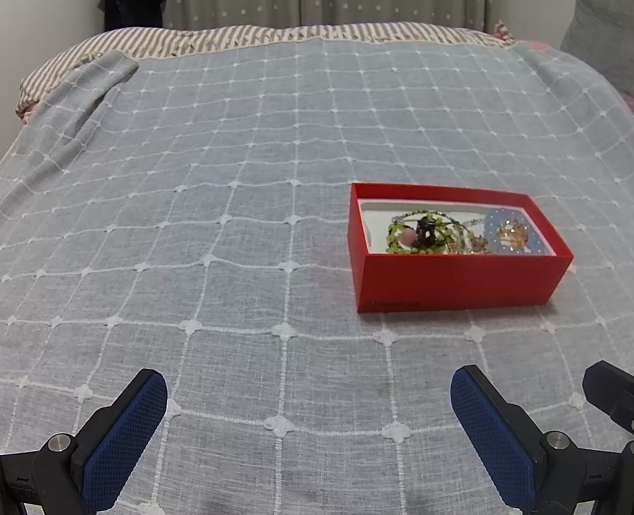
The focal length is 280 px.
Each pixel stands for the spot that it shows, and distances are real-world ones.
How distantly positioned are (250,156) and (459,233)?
0.322 metres

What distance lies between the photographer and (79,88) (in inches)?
23.45

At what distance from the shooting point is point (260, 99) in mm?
630

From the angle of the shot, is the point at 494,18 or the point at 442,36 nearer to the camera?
the point at 442,36

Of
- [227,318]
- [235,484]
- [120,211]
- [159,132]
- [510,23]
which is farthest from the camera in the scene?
[510,23]

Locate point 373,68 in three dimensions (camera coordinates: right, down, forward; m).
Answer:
(0.126, -0.421, 0.648)

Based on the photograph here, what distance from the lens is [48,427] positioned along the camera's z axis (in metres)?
0.159

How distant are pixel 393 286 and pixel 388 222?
0.061m

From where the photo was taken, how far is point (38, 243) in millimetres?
328

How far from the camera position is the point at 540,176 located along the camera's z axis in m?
0.426

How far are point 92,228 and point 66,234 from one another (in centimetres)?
4.4

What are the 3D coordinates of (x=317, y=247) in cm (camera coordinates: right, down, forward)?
(0.0, -0.9, 30.1)

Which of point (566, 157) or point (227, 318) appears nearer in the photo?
point (227, 318)

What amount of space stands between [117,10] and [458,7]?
2.412 m

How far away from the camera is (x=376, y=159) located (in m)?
0.444

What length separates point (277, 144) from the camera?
1.602 ft

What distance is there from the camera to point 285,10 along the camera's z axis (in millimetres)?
1845

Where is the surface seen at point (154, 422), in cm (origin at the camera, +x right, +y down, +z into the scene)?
(-5.3, 5.4, 8.9)

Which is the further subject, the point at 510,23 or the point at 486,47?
the point at 510,23

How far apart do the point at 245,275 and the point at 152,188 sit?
0.762 feet

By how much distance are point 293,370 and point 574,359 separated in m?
0.223

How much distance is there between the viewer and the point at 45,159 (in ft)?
1.580

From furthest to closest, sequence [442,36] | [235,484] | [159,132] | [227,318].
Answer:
[442,36], [159,132], [227,318], [235,484]
